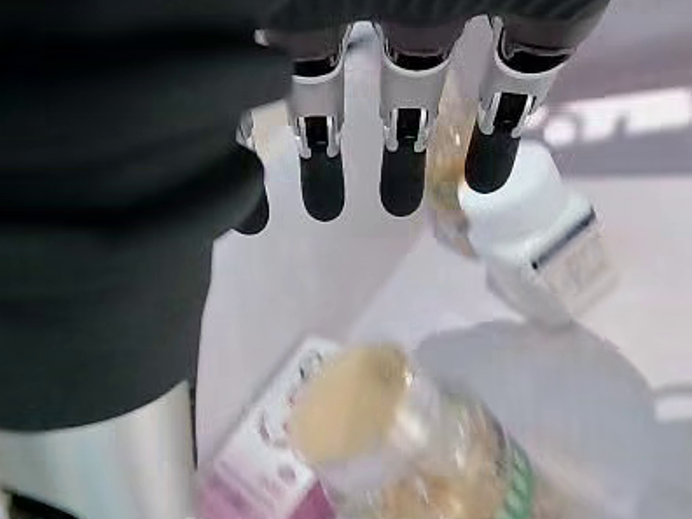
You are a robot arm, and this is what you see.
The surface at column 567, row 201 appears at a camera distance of 21.2 cm.
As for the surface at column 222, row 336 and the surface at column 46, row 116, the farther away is the surface at column 222, row 336.
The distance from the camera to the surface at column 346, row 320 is 28.4 cm.
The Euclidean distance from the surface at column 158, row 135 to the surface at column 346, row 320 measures 23.5 cm.
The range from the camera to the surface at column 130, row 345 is 6.1 cm.
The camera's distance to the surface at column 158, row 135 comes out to 5.4 cm.
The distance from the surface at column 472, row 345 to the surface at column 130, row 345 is 18.3 cm.
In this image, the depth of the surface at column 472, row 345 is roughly 22.4 cm.
